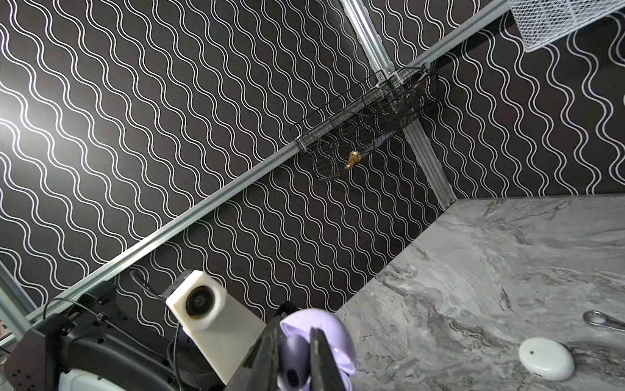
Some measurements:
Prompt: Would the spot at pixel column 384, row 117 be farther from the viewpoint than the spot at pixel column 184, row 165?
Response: yes

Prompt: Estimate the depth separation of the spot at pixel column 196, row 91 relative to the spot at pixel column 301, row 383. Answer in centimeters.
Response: 52.4 centimeters

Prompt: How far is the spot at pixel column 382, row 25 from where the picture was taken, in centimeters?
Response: 75.2 centimeters

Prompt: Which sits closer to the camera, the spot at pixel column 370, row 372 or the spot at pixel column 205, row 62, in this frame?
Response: the spot at pixel column 370, row 372

